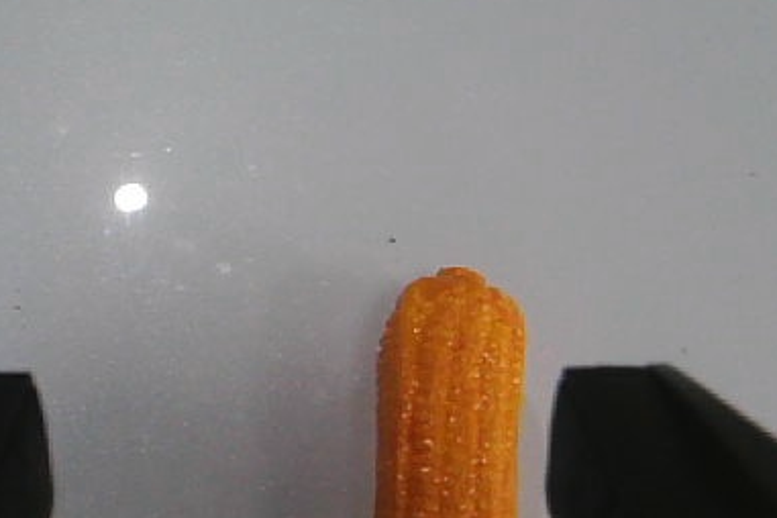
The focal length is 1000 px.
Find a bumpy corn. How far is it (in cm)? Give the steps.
Position in the image: (451, 366)
Endpoints: (378, 475), (516, 480)
Apparent size = √((516 - 378)² + (480 - 475)²) = 138 px
Real size ≈ 4.0 cm
Distance from the camera = focal length · real size / apparent size = 1000 · 4.0 / 138 = 29.0 cm
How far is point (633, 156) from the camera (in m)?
0.402
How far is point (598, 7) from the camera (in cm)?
44.5
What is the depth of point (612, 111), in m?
0.415
